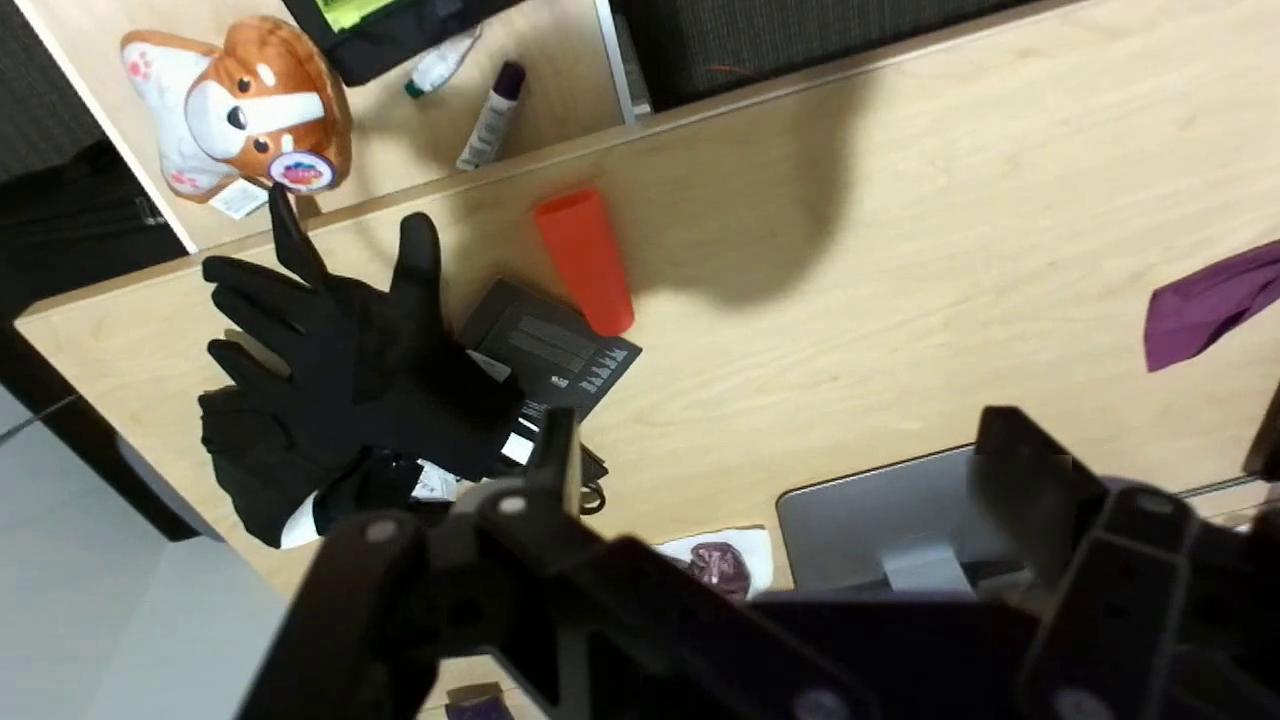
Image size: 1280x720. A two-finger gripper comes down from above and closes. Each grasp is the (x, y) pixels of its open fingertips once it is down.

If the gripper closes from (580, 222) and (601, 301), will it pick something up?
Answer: No

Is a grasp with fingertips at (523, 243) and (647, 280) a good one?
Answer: Yes

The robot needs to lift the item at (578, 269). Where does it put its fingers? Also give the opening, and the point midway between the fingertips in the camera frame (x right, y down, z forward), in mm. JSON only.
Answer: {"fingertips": [[550, 278], [634, 251]], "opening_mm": 61, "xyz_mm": [-35, -66, 498]}

